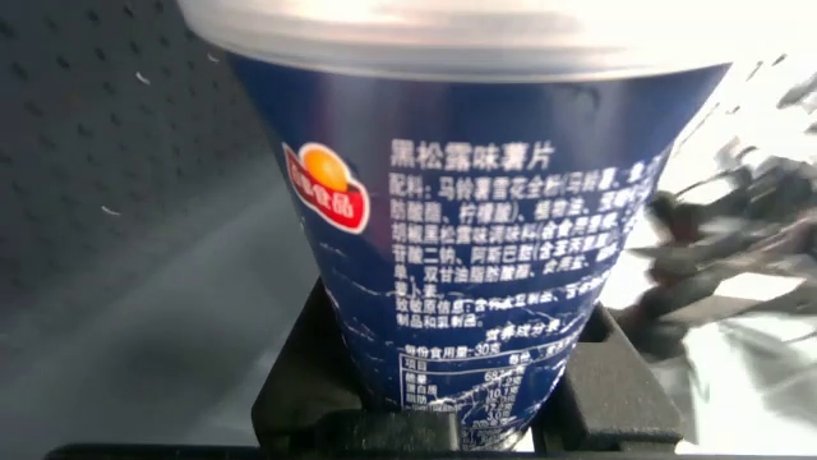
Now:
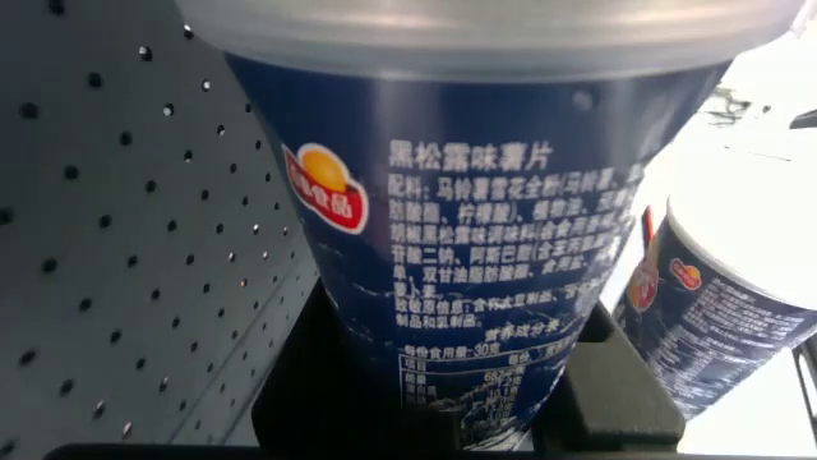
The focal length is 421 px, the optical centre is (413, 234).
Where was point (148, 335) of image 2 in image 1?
[41, 197]
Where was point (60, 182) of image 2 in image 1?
[6, 70]
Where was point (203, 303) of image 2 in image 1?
[92, 194]
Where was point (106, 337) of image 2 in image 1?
[8, 183]
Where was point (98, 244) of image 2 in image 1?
[21, 119]
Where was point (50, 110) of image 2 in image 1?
[13, 26]
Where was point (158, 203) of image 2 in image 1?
[75, 109]
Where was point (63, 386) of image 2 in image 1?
out of view
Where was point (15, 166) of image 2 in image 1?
out of view
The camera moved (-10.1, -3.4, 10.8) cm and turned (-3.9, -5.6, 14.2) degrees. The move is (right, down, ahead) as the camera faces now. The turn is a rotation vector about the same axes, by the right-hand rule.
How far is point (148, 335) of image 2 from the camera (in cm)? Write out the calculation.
Match in image 1: (41, 197)
Lens distortion: too large to triangulate
Depth by eye: about 20.1 cm
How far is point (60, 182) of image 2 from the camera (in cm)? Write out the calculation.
Match in image 1: (6, 70)
Lens distortion: too large to triangulate
Depth by eye: about 14.5 cm
